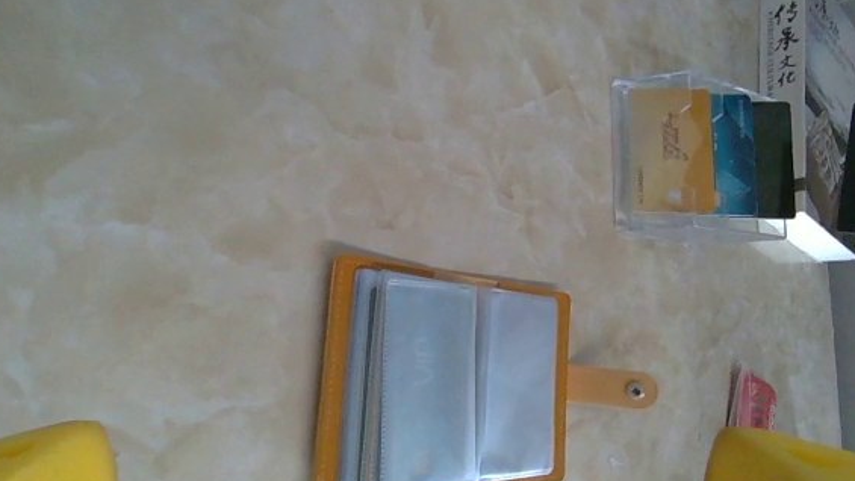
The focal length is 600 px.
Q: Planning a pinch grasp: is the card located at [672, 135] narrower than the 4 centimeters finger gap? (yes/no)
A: no
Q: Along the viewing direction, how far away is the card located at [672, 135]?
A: about 39.7 centimeters
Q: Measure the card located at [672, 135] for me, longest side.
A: about 8.3 centimeters
